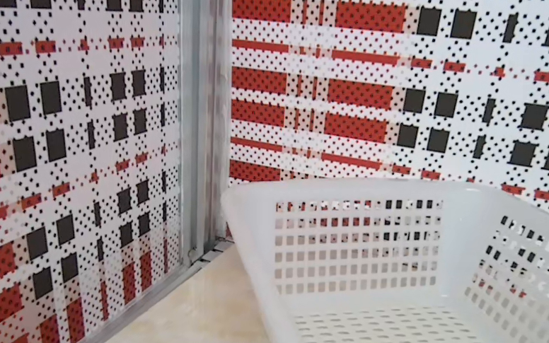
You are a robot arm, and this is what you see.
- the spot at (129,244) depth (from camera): 49cm.
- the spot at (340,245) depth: 43cm.
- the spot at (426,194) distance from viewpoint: 45cm.
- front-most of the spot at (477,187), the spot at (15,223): The spot at (15,223).
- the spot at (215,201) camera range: 60cm.
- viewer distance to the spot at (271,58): 55cm.
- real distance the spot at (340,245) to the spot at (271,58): 22cm.
